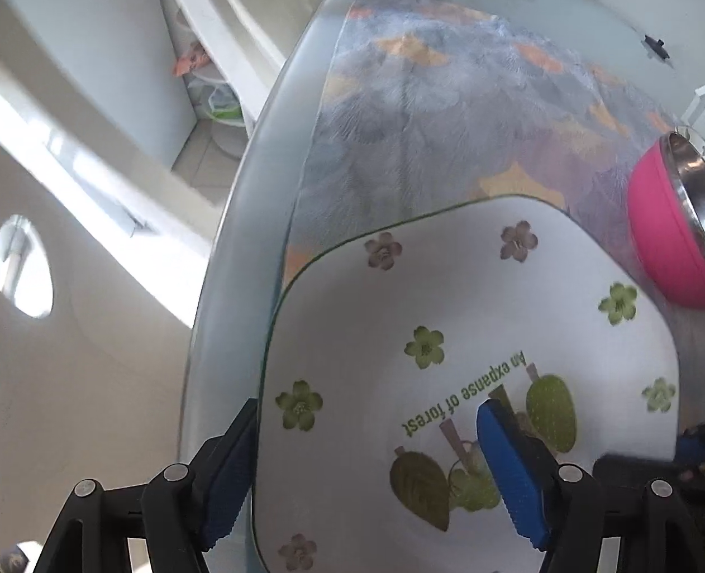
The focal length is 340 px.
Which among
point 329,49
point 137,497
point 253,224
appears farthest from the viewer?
point 329,49

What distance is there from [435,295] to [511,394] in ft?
0.162

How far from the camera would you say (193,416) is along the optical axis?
127 mm

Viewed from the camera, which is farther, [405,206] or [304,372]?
[405,206]

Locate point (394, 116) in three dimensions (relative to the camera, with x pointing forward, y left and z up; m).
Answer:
(0.180, -0.023, 0.098)

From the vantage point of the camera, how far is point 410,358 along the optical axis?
123 millimetres

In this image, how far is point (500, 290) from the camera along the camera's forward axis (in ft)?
0.428

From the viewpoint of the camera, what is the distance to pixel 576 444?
0.112 meters

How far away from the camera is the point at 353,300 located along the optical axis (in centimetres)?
12.6

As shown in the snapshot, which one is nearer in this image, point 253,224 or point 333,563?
point 333,563

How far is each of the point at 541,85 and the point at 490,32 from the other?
84 millimetres

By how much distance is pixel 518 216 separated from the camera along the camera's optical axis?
14.0 centimetres

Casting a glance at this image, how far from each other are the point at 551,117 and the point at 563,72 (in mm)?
105

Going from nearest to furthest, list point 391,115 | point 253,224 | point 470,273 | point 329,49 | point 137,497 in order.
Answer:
point 137,497
point 470,273
point 253,224
point 391,115
point 329,49

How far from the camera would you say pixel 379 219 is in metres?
0.156

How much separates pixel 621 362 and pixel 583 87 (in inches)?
10.77

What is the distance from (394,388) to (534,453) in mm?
57

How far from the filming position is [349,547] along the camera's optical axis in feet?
0.321

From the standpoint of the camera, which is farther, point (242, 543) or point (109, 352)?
point (109, 352)

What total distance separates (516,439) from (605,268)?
0.104m

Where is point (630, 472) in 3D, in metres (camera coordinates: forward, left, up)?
(0.101, -0.127, -0.083)

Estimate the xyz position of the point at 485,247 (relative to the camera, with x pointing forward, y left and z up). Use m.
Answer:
(0.134, -0.054, 0.017)

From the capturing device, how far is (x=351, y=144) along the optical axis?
169 millimetres
